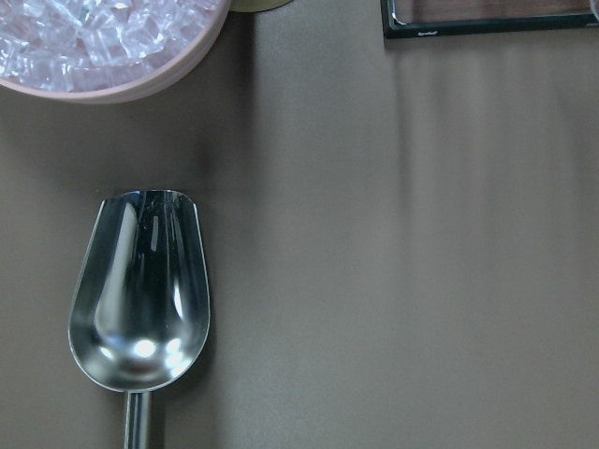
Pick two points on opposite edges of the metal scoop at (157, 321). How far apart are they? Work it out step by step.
Physical size ≈ 9.7 cm
Edges: (73, 301), (208, 334)
Size in the image = √((208 − 73)² + (334 − 301)²) = 139 px
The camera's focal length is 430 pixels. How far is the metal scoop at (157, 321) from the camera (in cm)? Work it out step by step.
Distance from the camera = focal length × physical size / size in the image = 430 × 9.7 / 139 = 30.0 cm
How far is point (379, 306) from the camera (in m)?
0.350
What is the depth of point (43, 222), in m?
0.337
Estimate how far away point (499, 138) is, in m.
0.360
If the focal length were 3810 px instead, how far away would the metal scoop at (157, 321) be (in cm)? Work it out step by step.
Distance from the camera = focal length × physical size / size in the image = 3810 × 9.7 / 139 = 265.9 cm
